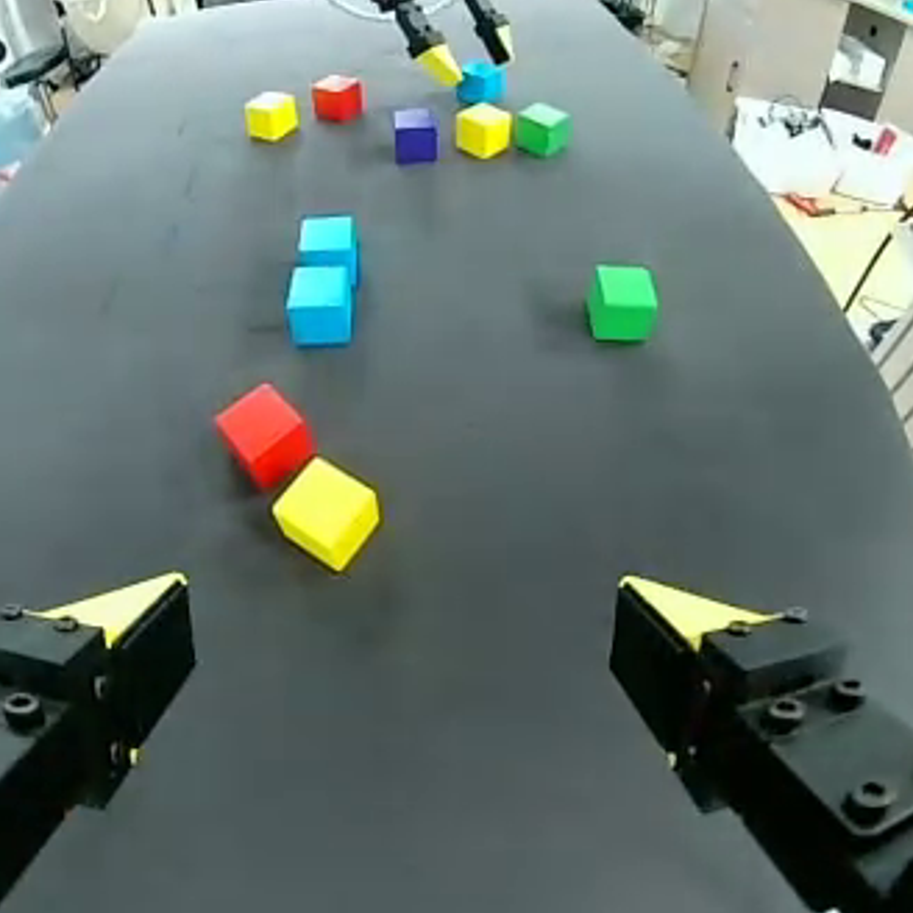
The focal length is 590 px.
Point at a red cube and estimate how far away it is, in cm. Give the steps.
Position in the image: (265, 430)
Opposite edges: (235, 456), (296, 415)
Span in pixels = sqrt((296 - 235)^2 + (456 - 415)^2) = 73 px
Actual span ≈ 3.2 cm
Depth = focal length * actual span / span in pixels = 590 * 3.2 / 73 = 25.9 cm
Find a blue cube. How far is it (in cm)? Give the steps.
Position in the image: (321, 296)
Opposite edges: (320, 265), (320, 343)
Span in pixels = 343 - 265 = 78 px
Actual span ≈ 4.2 cm
Depth = focal length * actual span / span in pixels = 590 * 4.2 / 78 = 31.8 cm
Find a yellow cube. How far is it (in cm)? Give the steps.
Position in the image: (327, 510)
Opposite edges: (300, 547), (352, 478)
Span in pixels = sqrt((352 - 300)^2 + (547 - 478)^2) = 86 px
Actual span ≈ 3.6 cm
Depth = focal length * actual span / span in pixels = 590 * 3.6 / 86 = 24.7 cm
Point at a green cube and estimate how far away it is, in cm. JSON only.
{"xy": [624, 296], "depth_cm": 29.5}
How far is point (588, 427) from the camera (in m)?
0.281
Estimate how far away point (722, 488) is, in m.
0.255
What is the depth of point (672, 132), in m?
0.460
